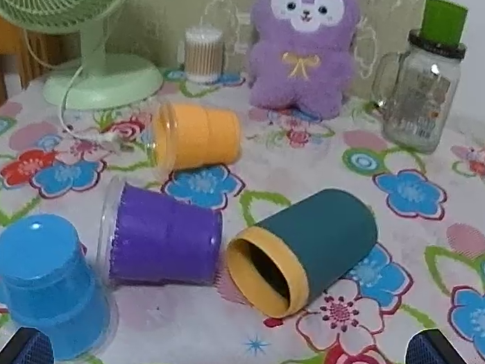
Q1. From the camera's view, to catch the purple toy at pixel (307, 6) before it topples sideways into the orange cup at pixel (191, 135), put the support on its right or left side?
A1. Left

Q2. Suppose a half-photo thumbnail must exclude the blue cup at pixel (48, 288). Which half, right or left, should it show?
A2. Right

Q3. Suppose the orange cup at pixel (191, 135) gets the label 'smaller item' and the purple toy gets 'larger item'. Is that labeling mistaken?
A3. No

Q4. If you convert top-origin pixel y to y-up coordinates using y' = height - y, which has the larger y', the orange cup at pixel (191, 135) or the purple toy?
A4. The purple toy

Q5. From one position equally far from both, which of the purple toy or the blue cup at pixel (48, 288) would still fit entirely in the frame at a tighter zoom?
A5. The blue cup

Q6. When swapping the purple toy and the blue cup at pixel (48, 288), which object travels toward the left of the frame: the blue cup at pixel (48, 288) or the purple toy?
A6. The purple toy

